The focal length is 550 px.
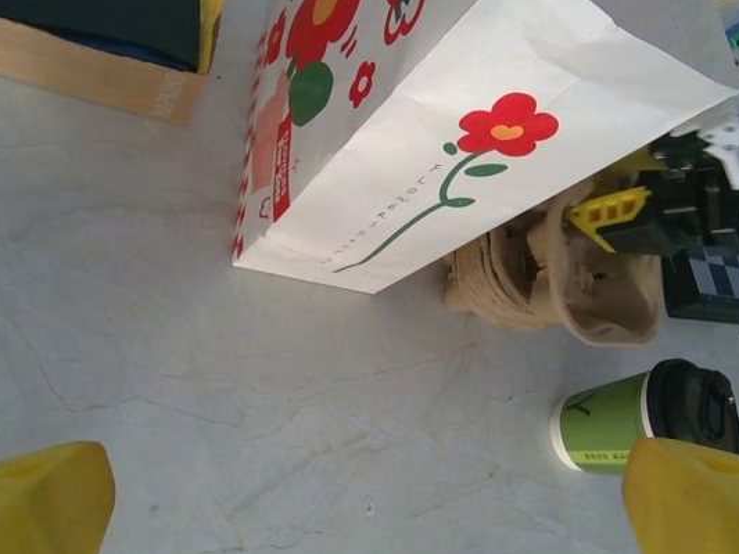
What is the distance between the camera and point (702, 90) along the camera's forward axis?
19.9cm

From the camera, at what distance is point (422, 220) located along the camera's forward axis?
0.299 meters

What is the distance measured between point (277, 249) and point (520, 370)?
252 millimetres

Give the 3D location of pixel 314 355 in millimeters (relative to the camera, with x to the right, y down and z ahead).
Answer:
(-38, 53, 373)

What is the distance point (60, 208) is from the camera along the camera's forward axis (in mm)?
315

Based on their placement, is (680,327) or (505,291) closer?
(505,291)

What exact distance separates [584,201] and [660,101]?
0.473 feet

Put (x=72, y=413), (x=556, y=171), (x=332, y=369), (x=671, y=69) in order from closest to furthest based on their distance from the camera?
(x=671, y=69)
(x=556, y=171)
(x=72, y=413)
(x=332, y=369)

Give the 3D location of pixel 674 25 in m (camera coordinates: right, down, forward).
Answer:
(0.110, -0.090, 0.193)

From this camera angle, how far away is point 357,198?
0.912 ft

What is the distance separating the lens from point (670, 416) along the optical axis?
0.376 meters

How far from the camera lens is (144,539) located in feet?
0.935

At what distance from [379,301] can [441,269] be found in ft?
0.245

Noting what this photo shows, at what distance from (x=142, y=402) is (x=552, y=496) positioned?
0.327m

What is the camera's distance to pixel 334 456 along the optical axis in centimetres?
35.7

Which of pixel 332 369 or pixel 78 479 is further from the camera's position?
pixel 332 369

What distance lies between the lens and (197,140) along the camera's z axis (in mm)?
378

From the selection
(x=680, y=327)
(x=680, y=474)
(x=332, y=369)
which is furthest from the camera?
(x=680, y=327)

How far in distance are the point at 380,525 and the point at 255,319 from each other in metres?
0.158

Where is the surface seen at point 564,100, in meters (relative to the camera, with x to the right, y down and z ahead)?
(0.075, -0.068, 0.208)

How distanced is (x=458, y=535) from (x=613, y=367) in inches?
10.04

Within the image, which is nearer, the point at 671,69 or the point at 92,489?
the point at 92,489

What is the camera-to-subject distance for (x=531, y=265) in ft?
1.255
